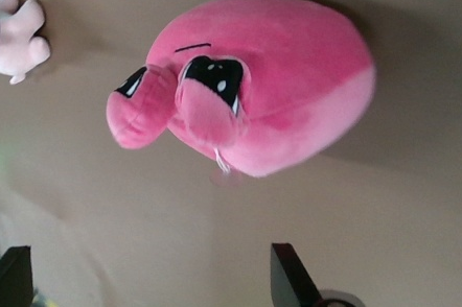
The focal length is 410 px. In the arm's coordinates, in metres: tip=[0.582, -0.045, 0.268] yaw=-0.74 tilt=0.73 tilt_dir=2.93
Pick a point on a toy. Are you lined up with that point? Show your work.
Toy: pixel (257, 80)
Spot straight below the gripper: (286, 121)
Error right in the image ≈ -0.017 m
Error up in the image ≈ 0.029 m
Image right, in the arm's axes = (cos(yaw), sin(yaw)) = (cos(-0.74), sin(-0.74)) = (0.738, -0.674)
Image up, in the arm's axes = (-sin(yaw), cos(yaw)) = (0.674, 0.738)
Move = error right · image right + error up · image up = -0.017 · (0.738, -0.674) + 0.029 · (0.674, 0.738) = (0.007, 0.033) m
New position = tip + move = (0.582, -0.045) + (0.007, 0.033) = (0.589, -0.012) m
Length of the move = √(0.007² + 0.033²) = 0.034 m
Lined up (within 0.02 m)? 0.034 ≥ 0.02, so no
